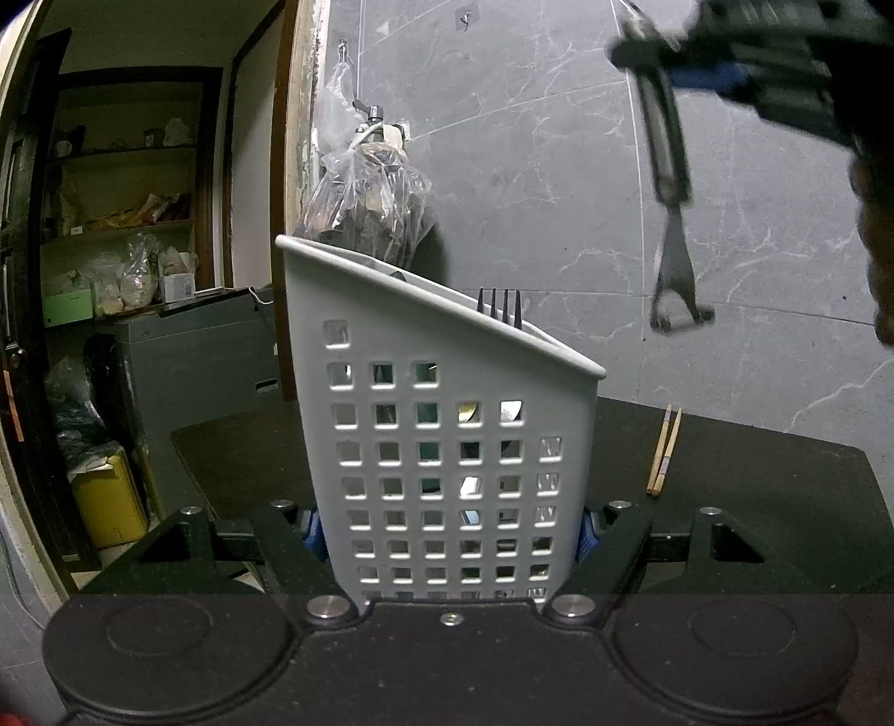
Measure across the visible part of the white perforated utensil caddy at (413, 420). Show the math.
True size ~ 6.8 cm
Edge pixels: (301, 422), (595, 417)
Size in pixels = sqrt((595 - 301)**2 + (422 - 417)**2) = 294 px
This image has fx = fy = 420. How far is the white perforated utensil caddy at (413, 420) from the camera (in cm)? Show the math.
Distance = focal length * true size / size in pixels = 420 * 6.8 / 294 = 9.7 cm
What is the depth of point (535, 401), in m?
0.091
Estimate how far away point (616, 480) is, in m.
0.327
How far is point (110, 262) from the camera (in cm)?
133.7
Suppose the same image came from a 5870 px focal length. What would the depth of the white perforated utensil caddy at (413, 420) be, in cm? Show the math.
Distance = focal length * true size / size in pixels = 5870 * 6.8 / 294 = 135.8 cm
